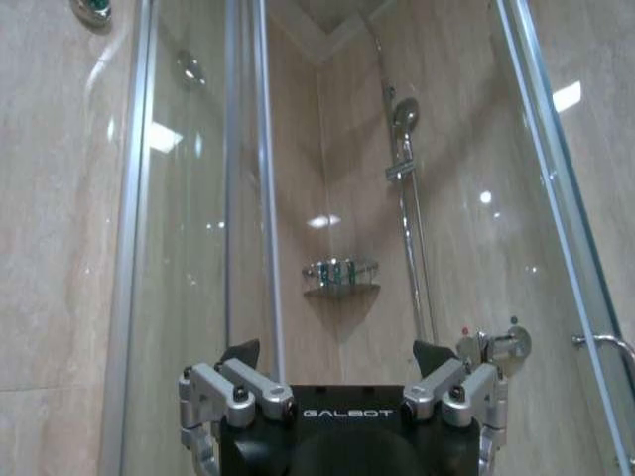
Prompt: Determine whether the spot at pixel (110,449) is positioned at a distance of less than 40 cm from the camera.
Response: No

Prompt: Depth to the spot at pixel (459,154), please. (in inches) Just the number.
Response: 45.9

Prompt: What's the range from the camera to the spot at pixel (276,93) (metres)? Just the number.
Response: 1.365

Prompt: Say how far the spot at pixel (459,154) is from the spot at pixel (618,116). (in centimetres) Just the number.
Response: 42.2

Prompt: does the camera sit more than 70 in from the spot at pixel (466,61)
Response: No

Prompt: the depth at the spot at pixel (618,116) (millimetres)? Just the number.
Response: 894

